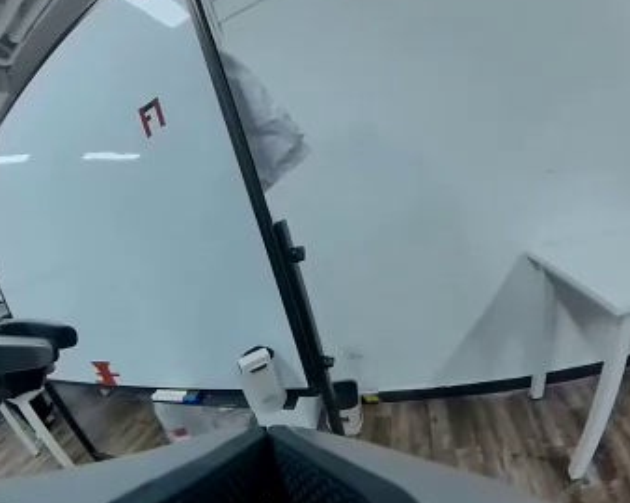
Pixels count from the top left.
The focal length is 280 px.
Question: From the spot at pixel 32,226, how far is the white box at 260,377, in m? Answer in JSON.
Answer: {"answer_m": 0.780}

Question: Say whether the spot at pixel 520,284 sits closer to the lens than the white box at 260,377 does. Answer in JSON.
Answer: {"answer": false}

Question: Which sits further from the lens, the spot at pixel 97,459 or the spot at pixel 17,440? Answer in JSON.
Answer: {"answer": "spot at pixel 17,440"}

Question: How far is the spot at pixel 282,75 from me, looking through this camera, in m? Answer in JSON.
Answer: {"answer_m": 1.207}

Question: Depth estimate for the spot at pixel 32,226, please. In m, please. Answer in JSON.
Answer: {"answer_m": 0.567}

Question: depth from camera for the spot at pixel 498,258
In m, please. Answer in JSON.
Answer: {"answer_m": 1.203}

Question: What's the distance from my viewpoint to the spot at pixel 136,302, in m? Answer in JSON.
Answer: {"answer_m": 0.538}

